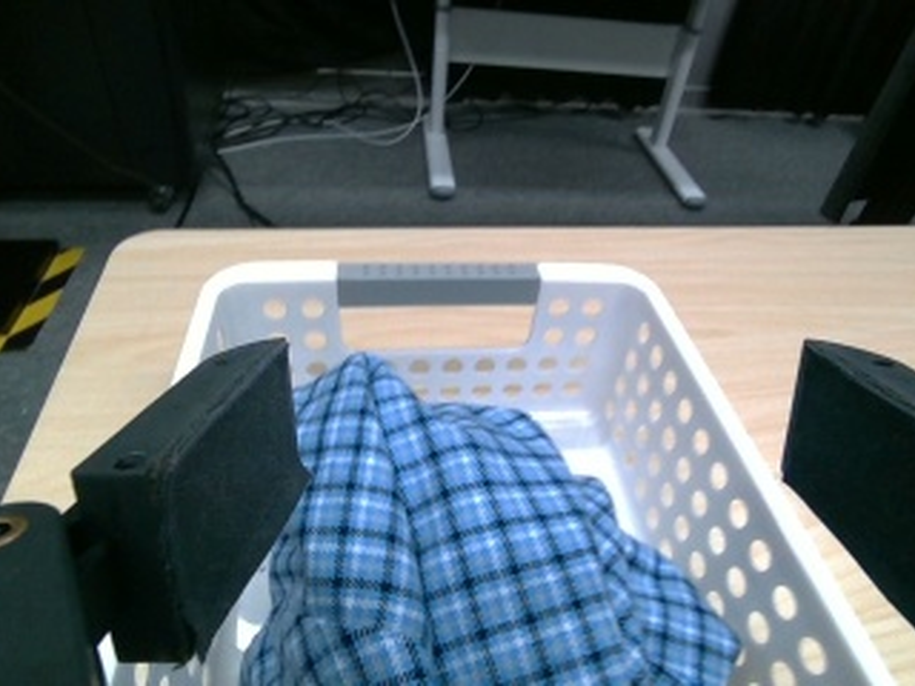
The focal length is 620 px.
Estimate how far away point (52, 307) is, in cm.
121.7
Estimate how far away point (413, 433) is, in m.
0.162
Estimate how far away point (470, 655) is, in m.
0.131
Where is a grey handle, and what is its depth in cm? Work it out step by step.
Location: (376, 284)
Edges: (338, 284), (538, 284)
Size in pixels = 538 - 338 = 200 px
True size: about 7.8 cm
Distance = focal length * true size / size in pixels = 620 * 7.8 / 200 = 24.2 cm
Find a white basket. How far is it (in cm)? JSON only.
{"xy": [607, 378], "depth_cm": 27.9}
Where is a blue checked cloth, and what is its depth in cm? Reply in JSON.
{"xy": [461, 575], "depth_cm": 14.0}
